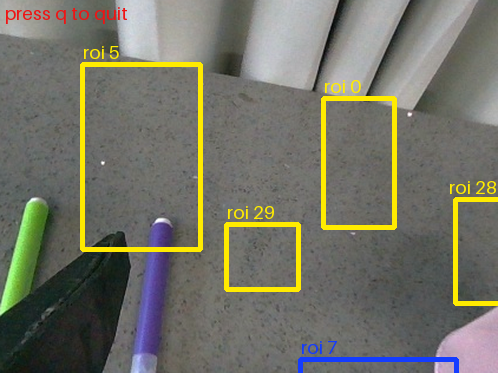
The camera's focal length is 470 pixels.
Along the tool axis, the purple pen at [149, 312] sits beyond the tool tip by 5.5in.
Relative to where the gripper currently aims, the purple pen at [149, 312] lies 3.5in left and 7.0in down.
